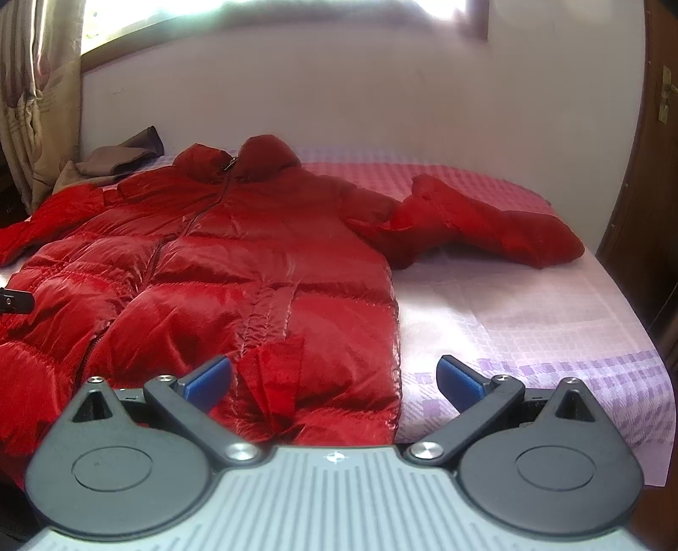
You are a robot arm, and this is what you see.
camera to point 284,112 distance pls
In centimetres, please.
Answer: 61.6 centimetres.
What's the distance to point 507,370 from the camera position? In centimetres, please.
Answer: 24.1 centimetres.
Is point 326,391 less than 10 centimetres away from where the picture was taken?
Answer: No.
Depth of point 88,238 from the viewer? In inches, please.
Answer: 13.6 inches.
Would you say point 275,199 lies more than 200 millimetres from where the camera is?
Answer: Yes.
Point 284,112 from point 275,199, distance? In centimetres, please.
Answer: 33.0 centimetres.
